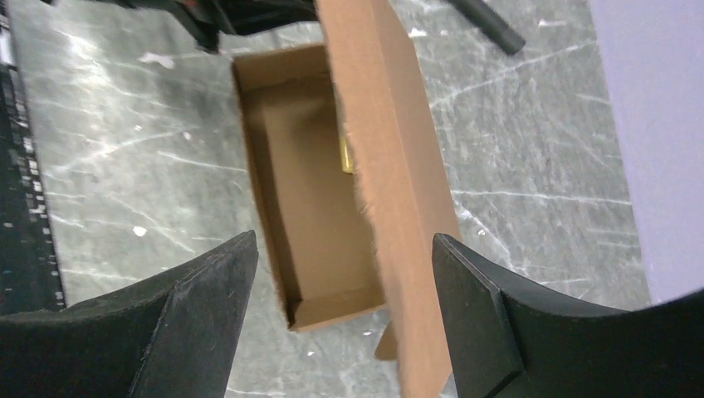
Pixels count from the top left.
**how far away is pixel (130, 64) from the camera in this shot
[meters]**
0.362 m

**Let me know the depth of pixel (550, 44). [meters]**
0.498 m

**Measure the straight-line distance from pixel (39, 239) to pixel (550, 44). [meters]**
0.643 m

**Which is closest to the camera between pixel (373, 263) and pixel (571, 23)?**
Pixel (373, 263)

